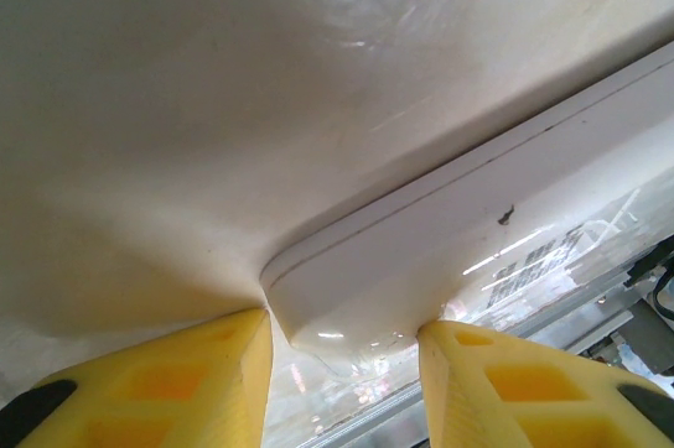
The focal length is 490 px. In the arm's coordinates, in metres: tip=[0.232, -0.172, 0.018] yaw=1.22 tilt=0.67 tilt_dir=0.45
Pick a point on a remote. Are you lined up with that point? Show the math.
Remote: at (512, 212)
Spot straight below the gripper: (345, 332)
Offset right in the picture ~ 0.026 m
Offset up in the picture ~ 0.030 m
Picture right, in the arm's axes = (cos(yaw), sin(yaw)) = (cos(1.22), sin(1.22)) = (0.344, 0.939)
Picture up, in the arm's axes = (-sin(yaw), cos(yaw)) = (-0.939, 0.344)
Move = offset right * picture right + offset up * picture up = 0.026 * (0.344, 0.939) + 0.030 * (-0.939, 0.344) = (-0.019, 0.035) m
Target = tip + move = (0.232, -0.172) + (-0.019, 0.035) = (0.213, -0.137) m
Length of the move = sqrt((-0.019)**2 + 0.035**2) = 0.040 m
Lined up (within 0.02 m)? 0.040 >= 0.02, so no
